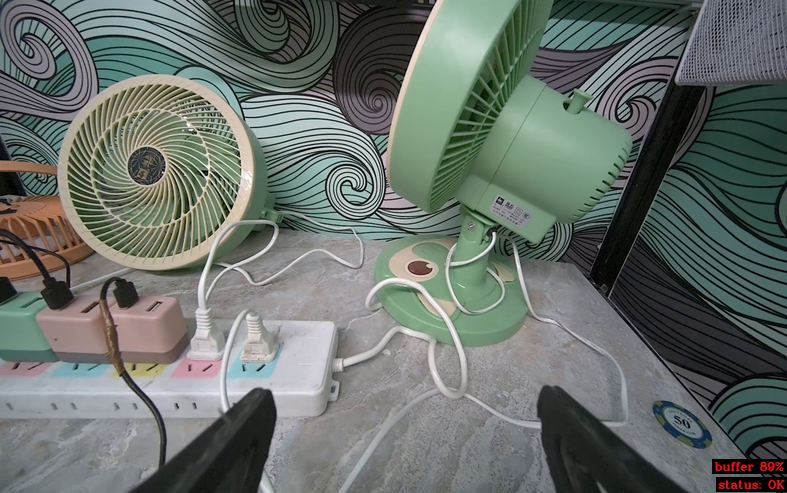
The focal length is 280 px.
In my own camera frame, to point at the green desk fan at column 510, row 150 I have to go up.
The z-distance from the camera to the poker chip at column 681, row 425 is 10.2 in.
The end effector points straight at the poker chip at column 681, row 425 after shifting 10.3 in to the right and 6.7 in down.
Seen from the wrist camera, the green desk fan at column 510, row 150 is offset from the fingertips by 4.0 in to the right.
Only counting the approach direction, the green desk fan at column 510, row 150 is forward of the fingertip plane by 8.0 in.
